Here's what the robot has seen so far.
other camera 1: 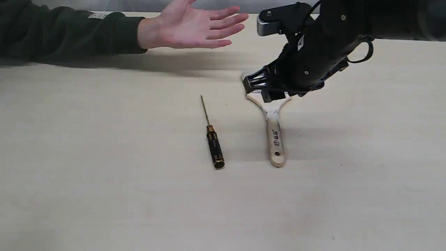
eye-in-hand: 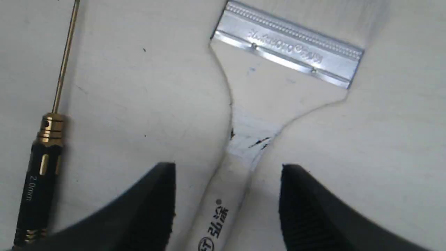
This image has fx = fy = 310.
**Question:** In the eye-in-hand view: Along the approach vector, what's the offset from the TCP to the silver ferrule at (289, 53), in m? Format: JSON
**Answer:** {"answer_m": 0.100}

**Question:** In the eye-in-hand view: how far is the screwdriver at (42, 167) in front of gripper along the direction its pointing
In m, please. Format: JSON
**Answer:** {"answer_m": 0.060}

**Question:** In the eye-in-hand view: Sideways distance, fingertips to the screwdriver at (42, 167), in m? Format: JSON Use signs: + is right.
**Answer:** {"right_m": -0.111}

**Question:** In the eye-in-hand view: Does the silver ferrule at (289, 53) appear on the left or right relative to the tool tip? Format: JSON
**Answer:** {"answer": "right"}

